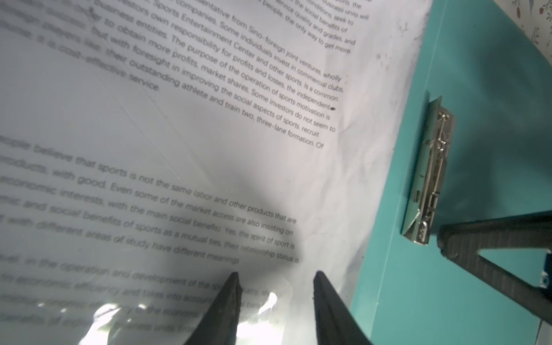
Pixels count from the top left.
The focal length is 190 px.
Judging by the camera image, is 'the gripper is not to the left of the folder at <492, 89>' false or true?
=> False
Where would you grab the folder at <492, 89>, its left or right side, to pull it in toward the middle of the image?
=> Left
